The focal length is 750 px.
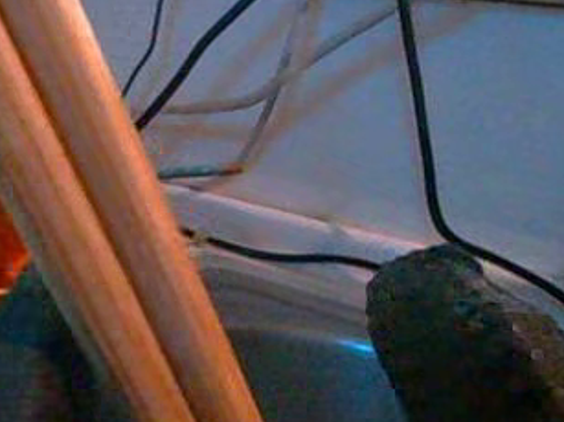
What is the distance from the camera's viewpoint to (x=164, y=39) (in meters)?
0.56

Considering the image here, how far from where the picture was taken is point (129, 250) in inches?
2.71

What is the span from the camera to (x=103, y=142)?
0.07 meters

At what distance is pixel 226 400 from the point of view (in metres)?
0.08

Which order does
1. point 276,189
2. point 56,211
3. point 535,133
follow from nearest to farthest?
point 56,211
point 535,133
point 276,189

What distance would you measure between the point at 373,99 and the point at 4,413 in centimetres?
47.0

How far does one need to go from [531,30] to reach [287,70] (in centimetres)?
15.2

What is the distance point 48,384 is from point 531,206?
44.2 centimetres

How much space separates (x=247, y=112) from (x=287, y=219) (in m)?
0.08

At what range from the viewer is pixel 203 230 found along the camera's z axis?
1.848 feet

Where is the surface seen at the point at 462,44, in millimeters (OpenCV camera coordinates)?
(113, -105, 488)

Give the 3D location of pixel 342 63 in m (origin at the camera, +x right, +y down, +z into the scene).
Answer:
(0.041, -0.102, 0.523)

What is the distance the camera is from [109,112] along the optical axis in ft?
0.22

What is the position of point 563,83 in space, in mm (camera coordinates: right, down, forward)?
(166, -76, 466)

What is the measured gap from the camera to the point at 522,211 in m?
0.48

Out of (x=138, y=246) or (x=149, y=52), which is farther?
(x=149, y=52)

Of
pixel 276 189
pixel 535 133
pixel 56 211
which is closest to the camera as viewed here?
pixel 56 211

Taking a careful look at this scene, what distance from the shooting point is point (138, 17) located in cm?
57.0

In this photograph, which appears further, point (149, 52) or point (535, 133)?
point (149, 52)

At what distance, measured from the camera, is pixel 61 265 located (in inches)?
2.57

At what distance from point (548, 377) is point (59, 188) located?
4.8 cm
